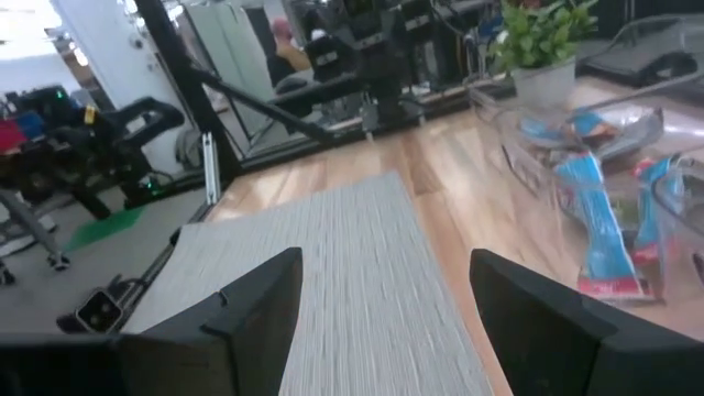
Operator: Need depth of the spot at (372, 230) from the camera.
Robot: 43.3 cm
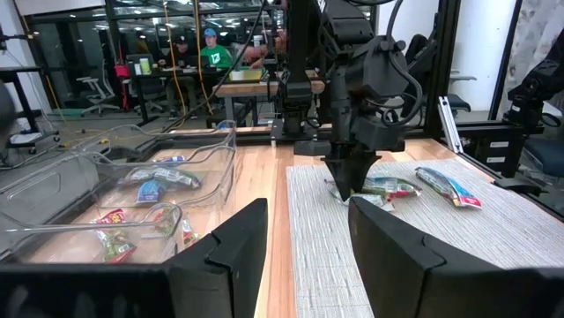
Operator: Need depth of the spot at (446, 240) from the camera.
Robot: 36.9 cm
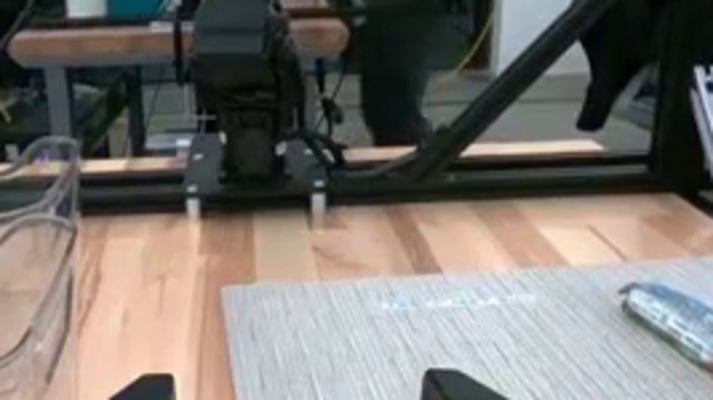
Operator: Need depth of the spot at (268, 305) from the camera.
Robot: 56.7 cm
